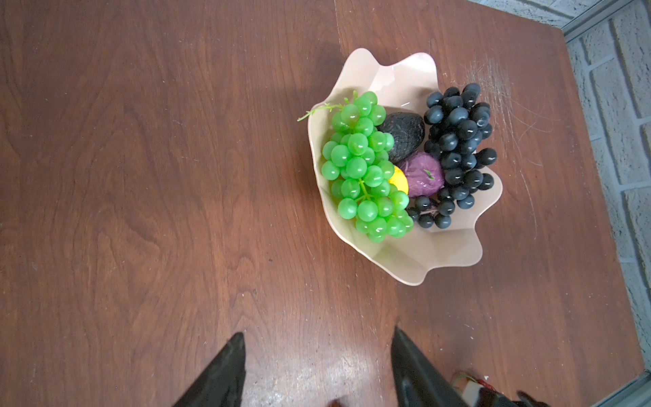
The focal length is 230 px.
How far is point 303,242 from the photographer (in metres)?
0.262

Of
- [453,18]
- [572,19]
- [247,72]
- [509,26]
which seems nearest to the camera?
[247,72]

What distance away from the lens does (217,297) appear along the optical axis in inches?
8.96

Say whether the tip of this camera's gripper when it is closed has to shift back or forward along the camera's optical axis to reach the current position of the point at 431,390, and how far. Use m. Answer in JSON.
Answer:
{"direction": "back", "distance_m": 0.031}

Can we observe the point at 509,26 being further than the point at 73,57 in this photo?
Yes

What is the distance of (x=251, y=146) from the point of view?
0.258 meters

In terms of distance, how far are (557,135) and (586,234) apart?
0.190 m

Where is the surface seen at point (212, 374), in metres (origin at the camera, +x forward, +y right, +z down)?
(0.070, -0.033, 0.048)

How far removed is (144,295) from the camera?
0.209 metres

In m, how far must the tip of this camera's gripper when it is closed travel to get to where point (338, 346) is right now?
0.191

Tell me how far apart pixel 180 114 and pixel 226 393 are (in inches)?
9.89

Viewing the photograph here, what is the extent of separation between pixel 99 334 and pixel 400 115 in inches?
13.82

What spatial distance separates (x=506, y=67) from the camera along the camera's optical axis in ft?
1.428

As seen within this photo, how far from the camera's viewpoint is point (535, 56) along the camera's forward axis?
47.2 centimetres

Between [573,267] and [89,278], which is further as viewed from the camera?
[573,267]

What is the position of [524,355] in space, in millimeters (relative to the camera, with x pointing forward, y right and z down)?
(350, 314, 209)

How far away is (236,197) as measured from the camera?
246mm

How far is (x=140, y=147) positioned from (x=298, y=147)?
0.520 ft

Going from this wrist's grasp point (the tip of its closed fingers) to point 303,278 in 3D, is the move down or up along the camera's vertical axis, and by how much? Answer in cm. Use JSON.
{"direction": "down", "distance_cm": 2.2}

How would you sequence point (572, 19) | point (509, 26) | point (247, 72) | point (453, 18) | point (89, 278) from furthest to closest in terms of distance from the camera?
1. point (572, 19)
2. point (509, 26)
3. point (453, 18)
4. point (247, 72)
5. point (89, 278)

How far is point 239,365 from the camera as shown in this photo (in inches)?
3.31

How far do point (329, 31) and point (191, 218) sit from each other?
291mm

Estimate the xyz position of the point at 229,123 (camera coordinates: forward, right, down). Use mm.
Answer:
(254, -101, -89)

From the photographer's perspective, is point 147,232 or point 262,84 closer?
point 147,232

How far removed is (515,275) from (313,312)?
0.341m

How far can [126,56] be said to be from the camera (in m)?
0.230

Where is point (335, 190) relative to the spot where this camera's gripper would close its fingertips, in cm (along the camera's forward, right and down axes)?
(13.8, 1.5, -6.8)
